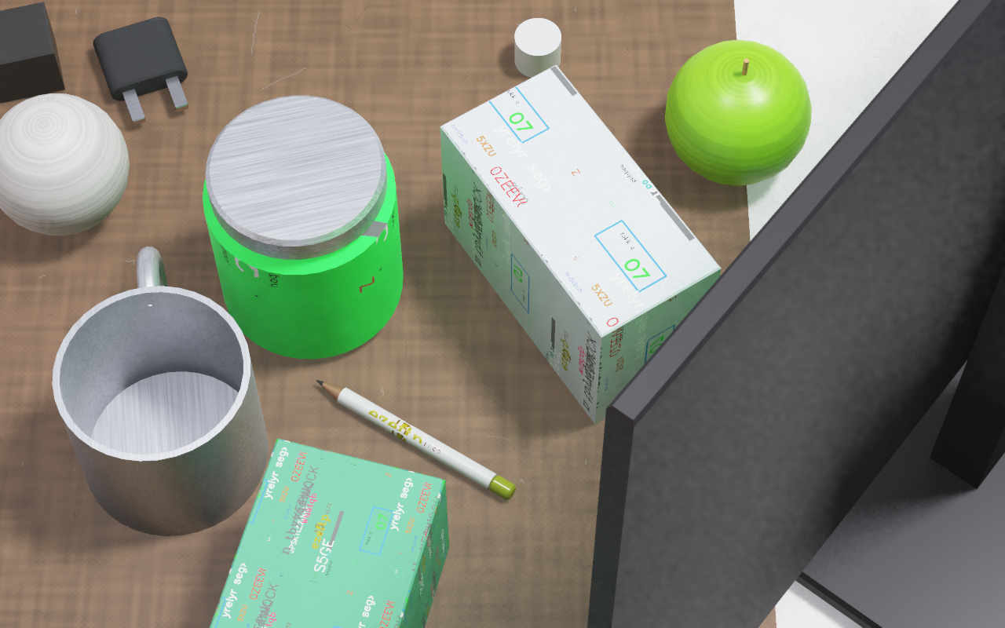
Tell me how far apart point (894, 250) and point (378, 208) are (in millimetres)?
347

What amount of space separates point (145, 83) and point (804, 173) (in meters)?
0.327

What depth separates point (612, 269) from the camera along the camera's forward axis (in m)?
0.934

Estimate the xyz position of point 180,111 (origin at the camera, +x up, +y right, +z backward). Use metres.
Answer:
(0.101, -0.159, -1.076)

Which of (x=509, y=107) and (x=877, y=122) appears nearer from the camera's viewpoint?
(x=877, y=122)

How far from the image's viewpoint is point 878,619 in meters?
0.933

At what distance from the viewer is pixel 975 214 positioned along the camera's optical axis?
0.715 m

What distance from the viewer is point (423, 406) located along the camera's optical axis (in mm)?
995

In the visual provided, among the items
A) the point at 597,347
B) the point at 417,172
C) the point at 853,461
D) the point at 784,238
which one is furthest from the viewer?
the point at 417,172

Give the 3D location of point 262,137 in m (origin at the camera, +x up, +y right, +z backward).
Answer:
(0.077, -0.104, -0.945)

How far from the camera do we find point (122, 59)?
42.34 inches

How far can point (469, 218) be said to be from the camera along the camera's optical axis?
1002 mm

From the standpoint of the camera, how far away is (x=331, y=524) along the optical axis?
0.888 meters

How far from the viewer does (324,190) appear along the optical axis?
3.056 ft

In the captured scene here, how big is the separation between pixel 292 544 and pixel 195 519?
0.085 meters

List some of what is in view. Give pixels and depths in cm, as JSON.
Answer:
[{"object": "jar", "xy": [304, 226], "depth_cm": 92.3}, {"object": "charger", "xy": [141, 63], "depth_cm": 107.4}]

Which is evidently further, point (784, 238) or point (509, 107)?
point (509, 107)

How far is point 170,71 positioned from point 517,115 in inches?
7.86
